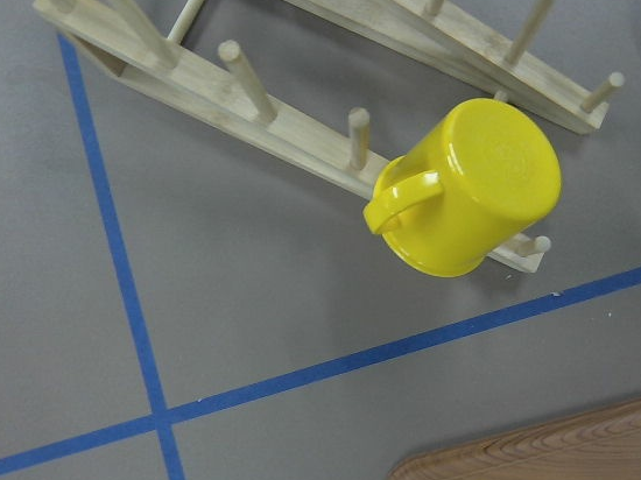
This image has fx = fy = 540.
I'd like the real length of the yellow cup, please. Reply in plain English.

It comes to about 9.4 centimetres.

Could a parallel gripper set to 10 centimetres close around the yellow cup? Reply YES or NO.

YES.

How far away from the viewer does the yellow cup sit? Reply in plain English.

Its depth is about 24.2 centimetres.

